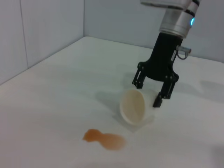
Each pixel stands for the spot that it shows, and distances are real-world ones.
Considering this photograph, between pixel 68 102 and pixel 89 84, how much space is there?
0.10 m

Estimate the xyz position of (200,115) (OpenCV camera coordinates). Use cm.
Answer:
(22.1, 7.4, 52.2)

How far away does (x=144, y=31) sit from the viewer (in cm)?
87.4

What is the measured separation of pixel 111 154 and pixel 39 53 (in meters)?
0.43

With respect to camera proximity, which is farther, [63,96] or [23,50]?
[23,50]

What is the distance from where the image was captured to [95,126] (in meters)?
0.45

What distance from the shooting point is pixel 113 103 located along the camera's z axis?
526mm

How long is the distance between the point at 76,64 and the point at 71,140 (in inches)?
13.63

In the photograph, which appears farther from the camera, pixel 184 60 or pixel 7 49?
pixel 184 60

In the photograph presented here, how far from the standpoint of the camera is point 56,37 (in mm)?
744

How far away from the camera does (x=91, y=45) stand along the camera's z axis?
0.87m

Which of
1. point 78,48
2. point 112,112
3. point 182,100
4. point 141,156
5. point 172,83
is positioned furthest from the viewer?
point 78,48

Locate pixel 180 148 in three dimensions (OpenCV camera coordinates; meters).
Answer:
(0.138, 0.124, 0.417)

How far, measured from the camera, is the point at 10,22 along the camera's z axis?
1.726ft

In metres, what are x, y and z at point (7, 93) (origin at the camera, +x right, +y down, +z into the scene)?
(-0.245, 0.021, 0.518)

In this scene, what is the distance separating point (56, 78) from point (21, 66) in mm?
104

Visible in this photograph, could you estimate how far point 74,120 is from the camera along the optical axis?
17.90 inches

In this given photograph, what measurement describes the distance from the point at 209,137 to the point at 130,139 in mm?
171

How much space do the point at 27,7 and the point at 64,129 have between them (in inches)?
13.78

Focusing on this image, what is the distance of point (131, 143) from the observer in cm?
41.5

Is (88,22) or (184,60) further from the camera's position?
(88,22)

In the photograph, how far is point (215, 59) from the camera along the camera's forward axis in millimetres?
848

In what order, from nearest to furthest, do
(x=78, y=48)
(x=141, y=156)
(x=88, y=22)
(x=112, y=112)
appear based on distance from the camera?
(x=141, y=156)
(x=112, y=112)
(x=78, y=48)
(x=88, y=22)
